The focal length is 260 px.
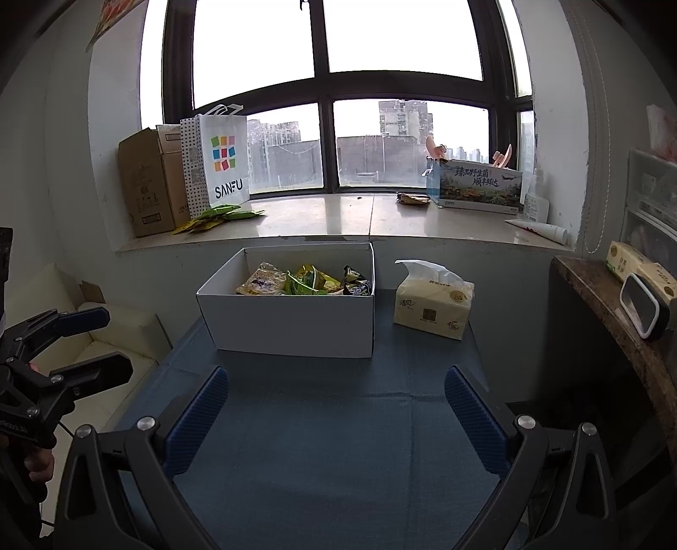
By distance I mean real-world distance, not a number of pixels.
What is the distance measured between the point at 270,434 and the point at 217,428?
0.263ft

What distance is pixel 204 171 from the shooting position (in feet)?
2.495

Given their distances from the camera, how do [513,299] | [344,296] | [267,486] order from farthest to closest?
1. [513,299]
2. [344,296]
3. [267,486]

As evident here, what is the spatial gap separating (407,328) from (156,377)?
479mm

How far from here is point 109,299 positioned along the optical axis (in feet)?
2.760

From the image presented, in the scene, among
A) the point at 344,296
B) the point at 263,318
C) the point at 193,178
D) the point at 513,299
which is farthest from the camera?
the point at 193,178

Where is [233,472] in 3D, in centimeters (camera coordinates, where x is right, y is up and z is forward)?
(-12.4, -22.2, 24.7)

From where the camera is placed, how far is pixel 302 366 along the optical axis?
0.409 metres

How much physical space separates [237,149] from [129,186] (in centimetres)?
47.5

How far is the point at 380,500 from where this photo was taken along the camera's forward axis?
0.215 m

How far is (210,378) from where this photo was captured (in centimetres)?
9.2

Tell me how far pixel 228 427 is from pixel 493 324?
64.7cm

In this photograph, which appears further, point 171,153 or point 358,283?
point 171,153

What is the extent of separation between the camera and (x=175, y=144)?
0.685m

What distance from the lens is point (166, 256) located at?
2.166 ft

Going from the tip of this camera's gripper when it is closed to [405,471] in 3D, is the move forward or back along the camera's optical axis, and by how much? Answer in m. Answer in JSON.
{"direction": "forward", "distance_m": 0.115}

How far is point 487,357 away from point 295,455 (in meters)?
0.624

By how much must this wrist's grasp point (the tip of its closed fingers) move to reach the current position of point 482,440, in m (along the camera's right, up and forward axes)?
(0.052, -0.016, -0.059)

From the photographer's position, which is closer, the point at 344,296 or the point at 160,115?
the point at 344,296

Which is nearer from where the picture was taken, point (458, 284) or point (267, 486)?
point (267, 486)

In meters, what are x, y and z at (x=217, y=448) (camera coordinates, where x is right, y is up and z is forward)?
(-0.155, -0.208, 0.276)

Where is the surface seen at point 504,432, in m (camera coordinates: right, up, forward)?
(0.054, -0.044, 0.060)

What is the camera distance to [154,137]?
0.593 m

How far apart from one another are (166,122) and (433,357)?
56.66 inches

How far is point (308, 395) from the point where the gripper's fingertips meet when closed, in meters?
0.257

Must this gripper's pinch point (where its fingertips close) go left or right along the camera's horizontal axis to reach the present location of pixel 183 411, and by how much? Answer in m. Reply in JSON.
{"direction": "left", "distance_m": 0.053}

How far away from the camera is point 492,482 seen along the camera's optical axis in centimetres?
20.2
